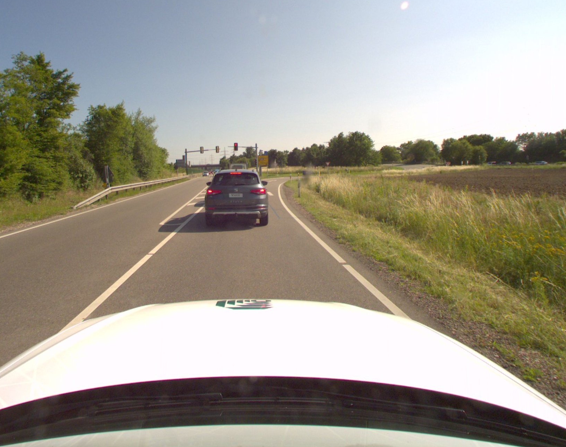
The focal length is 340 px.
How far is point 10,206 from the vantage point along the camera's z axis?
12.6 meters

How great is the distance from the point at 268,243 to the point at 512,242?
409 centimetres

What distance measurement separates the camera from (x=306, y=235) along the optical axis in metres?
8.21

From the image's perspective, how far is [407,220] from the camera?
9.87 metres

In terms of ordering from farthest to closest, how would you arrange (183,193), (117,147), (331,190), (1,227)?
(117,147) → (183,193) → (331,190) → (1,227)

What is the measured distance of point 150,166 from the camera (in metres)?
37.9

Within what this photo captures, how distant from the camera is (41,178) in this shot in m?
14.6

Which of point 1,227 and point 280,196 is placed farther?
point 280,196

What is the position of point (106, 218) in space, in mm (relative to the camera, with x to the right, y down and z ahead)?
(-6068, -136, 10943)

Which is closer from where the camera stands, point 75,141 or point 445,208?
point 445,208

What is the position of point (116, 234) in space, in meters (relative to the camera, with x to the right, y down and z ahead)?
(-4.28, 0.29, 8.26)

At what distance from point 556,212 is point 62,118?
1983cm

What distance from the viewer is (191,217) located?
36.9 ft

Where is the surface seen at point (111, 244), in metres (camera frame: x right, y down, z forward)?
(-3.75, 0.46, 7.05)

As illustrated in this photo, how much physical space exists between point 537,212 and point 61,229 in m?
11.9

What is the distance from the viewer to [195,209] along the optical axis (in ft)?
44.9

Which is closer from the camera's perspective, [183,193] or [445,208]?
[445,208]

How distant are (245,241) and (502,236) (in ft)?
15.4

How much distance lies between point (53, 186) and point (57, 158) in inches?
83.3

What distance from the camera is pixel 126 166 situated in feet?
101

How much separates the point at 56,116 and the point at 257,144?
145 ft

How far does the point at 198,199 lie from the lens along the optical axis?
60.2 ft

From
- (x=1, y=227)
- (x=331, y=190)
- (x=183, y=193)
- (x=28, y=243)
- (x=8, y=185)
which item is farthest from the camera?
(x=183, y=193)
